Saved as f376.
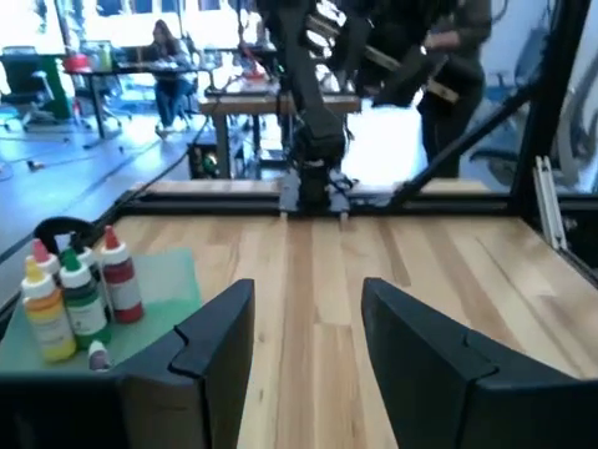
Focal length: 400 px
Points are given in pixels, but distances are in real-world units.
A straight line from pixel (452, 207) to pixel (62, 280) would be 62.6 cm long.
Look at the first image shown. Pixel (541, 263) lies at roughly 59.6 cm from the camera.
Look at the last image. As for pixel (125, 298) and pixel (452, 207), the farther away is pixel (452, 207).
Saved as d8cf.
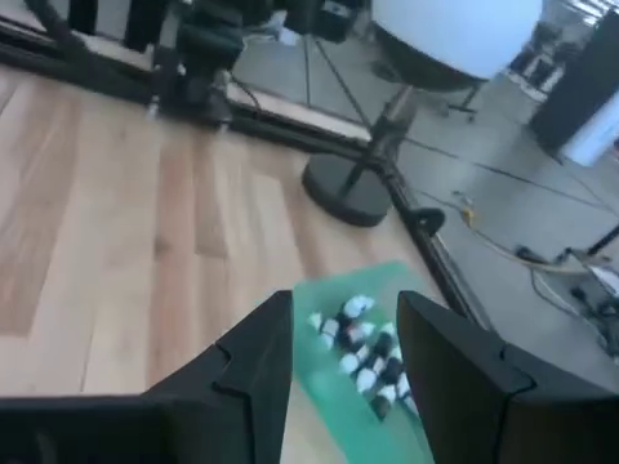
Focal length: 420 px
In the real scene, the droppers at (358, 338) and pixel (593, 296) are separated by 311.6 cm, point to point.
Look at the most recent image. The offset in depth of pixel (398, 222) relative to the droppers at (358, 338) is 26.1 cm.
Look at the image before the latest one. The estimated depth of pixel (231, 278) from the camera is 55.3 cm.
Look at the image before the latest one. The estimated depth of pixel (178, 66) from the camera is 373.1 cm.
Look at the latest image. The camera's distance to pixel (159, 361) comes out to 34.8 cm.
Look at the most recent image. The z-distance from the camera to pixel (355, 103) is 360.9 cm.
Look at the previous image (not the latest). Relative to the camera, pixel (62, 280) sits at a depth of 38.4 cm.
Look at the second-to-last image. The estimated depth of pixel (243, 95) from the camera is 193.1 cm.
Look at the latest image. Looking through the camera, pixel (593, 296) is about 288.5 cm away.
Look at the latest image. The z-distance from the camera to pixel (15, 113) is 48.8 cm.
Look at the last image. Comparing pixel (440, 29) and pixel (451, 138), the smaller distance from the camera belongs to pixel (440, 29).
